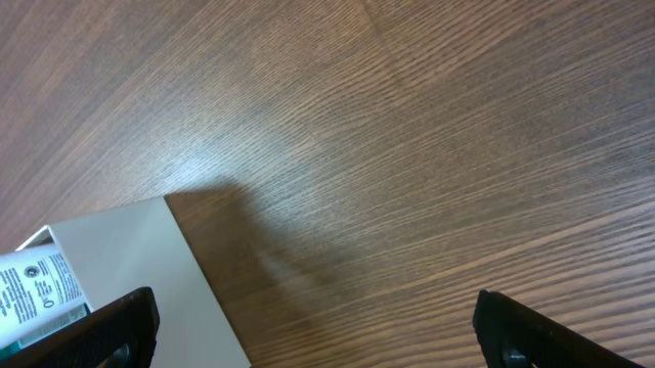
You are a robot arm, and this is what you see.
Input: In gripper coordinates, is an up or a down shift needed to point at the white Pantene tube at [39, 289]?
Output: down
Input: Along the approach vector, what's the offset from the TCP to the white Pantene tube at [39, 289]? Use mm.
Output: 104
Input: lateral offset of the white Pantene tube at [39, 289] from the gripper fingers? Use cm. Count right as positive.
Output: -19.8
